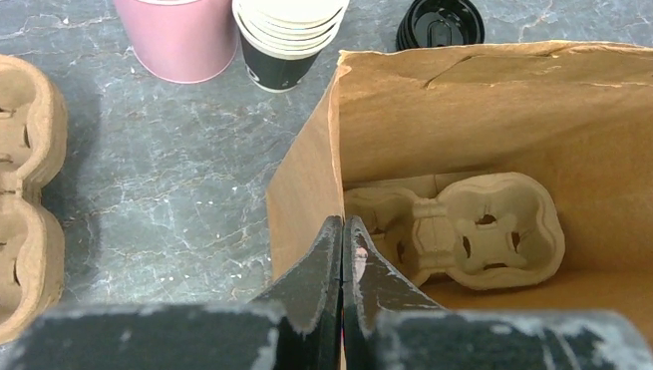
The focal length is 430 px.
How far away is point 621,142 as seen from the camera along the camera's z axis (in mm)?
286

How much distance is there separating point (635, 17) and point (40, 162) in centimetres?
75.3

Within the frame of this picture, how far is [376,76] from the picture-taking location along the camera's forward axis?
17.9cm

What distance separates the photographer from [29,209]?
0.323 metres

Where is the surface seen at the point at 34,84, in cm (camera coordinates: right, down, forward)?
(-22.9, -7.9, 34.6)

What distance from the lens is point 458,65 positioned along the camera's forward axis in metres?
0.179

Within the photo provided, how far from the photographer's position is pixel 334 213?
150 mm

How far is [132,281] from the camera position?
396 millimetres

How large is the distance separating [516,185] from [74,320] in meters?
0.370

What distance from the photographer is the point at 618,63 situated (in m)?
0.191

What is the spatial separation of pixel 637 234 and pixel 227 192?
34.7 centimetres

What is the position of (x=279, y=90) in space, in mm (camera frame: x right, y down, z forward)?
(-48, -99, 450)

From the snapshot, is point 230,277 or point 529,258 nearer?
point 529,258

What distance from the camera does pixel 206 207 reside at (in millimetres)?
422

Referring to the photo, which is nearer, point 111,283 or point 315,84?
point 111,283

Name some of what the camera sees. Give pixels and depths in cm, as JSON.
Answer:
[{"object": "pulp cup carrier", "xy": [477, 231], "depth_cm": 36.9}, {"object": "brown paper bag", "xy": [517, 122], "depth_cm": 27.7}, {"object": "grey marbled table", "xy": [168, 163], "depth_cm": 42.4}]

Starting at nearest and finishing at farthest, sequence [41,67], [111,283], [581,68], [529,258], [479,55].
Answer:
[479,55]
[581,68]
[529,258]
[111,283]
[41,67]

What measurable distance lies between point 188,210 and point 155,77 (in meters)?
0.140
